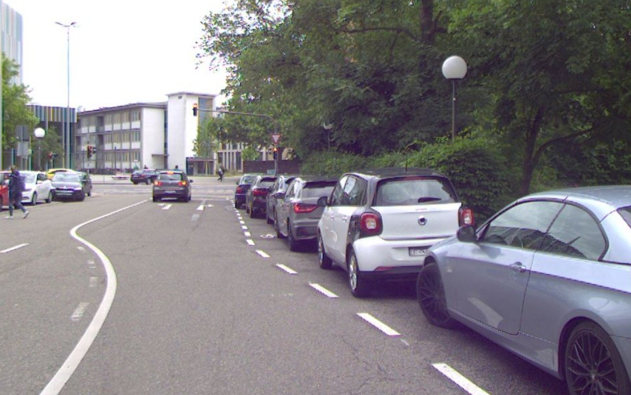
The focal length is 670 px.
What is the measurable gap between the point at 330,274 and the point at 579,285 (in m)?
5.70

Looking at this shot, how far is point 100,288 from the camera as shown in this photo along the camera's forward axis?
8.29 metres

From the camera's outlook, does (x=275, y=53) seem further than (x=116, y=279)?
Yes

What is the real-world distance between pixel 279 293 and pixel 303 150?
25263mm

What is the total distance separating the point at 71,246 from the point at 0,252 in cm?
124

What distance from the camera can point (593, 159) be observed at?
38.9 m

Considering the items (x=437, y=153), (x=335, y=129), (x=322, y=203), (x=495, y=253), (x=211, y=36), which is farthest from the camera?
(x=211, y=36)

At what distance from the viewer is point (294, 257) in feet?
38.6

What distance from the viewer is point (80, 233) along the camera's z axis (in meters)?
15.2

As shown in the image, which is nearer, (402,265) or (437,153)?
(402,265)

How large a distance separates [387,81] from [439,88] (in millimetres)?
2157

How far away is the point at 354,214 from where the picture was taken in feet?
26.9

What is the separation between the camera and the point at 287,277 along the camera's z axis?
949 cm

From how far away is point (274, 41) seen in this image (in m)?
31.3

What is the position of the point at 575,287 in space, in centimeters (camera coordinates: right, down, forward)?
(163, 54, 430)

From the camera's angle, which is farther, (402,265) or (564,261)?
(402,265)

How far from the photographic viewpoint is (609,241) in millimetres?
4159

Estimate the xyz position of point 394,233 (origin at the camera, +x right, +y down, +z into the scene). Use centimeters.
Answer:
(95, 41, 811)

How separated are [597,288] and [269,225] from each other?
14.2m

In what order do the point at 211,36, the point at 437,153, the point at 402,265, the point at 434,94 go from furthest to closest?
the point at 211,36 > the point at 434,94 > the point at 437,153 > the point at 402,265

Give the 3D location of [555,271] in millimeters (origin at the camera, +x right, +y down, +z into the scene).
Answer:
(1566, 465, 4442)

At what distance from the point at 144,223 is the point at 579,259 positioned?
48.4 feet

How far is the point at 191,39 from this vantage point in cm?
3492
